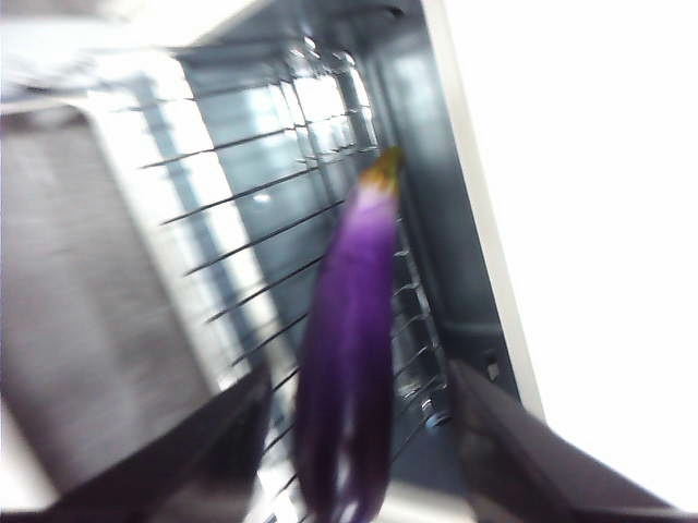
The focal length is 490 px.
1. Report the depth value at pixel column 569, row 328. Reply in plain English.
20 cm, roughly.
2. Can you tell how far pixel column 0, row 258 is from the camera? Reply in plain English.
It's roughly 22 cm from the lens.
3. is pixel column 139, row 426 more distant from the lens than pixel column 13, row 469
yes
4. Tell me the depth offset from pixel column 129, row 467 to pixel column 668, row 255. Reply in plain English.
Roughly 12 cm farther from the camera.
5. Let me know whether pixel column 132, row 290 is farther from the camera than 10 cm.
yes
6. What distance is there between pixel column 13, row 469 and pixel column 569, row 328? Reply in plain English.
~25 cm
